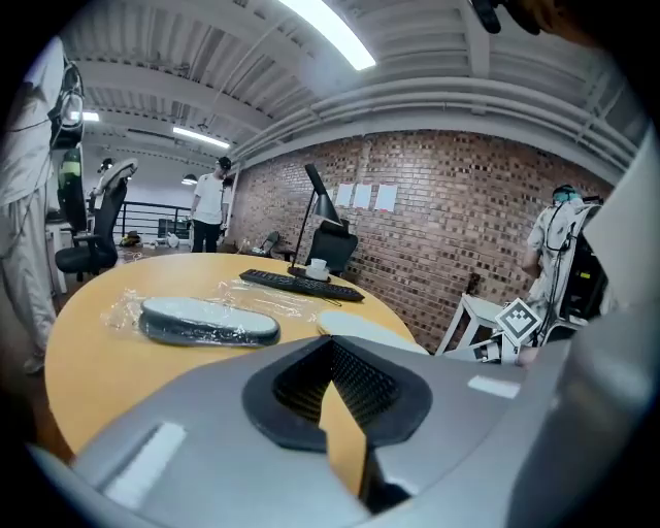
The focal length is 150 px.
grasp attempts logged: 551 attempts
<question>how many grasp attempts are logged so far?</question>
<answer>551 grasp attempts are logged so far.</answer>
<question>Which is further off, the surface at (264, 170) or the surface at (252, 296)?</question>
<answer>The surface at (264, 170)</answer>
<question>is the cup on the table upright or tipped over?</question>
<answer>The cup is upright.</answer>
<question>Which has more distance from the camera: the surface at (351, 317) or the surface at (360, 269)?</question>
<answer>The surface at (360, 269)</answer>
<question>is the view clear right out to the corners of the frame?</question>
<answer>No, the corners are blacked out by the fisheye lens's dark border.</answer>
<question>What is the depth value of the point @ (205, 320)?</question>
<answer>0.22 m</answer>
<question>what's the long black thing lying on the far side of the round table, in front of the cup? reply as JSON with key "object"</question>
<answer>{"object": "keyboard"}</answer>
<question>What's the range from the camera to the surface at (209, 184)?</question>
<answer>1.65 m</answer>
